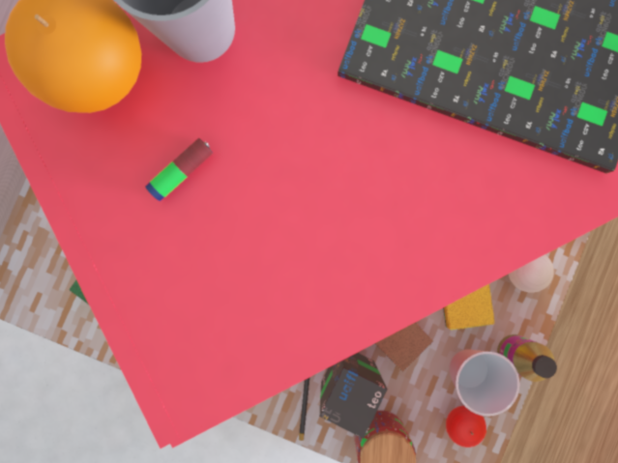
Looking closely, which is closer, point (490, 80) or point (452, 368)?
point (490, 80)

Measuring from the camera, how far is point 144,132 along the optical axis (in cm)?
38.1

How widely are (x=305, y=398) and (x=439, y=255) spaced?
55.3cm

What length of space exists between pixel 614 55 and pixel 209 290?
0.323m

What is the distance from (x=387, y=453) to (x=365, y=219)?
1.622 feet

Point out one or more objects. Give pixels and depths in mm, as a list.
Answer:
- box (352, 393): 670 mm
- battery (179, 169): 364 mm
- jar (386, 448): 743 mm
- book (516, 61): 363 mm

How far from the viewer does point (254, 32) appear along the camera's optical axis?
0.382 m

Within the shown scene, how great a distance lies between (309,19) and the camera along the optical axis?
38.1 cm

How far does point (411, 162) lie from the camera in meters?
0.373

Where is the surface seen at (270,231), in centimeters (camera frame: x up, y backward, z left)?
(0.0, -37.4, 2.7)

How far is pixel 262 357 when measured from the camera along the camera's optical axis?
1.212ft

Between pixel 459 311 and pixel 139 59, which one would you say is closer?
pixel 139 59

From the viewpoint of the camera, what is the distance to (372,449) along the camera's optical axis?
2.440 feet

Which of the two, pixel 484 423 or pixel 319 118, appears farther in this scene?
pixel 484 423

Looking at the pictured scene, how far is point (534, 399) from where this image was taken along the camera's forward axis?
1.097 meters

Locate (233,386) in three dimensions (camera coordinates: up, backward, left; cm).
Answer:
(-10.7, -36.9, 5.2)

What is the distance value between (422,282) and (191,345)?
6.53 inches

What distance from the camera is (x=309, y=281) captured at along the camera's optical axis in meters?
0.371
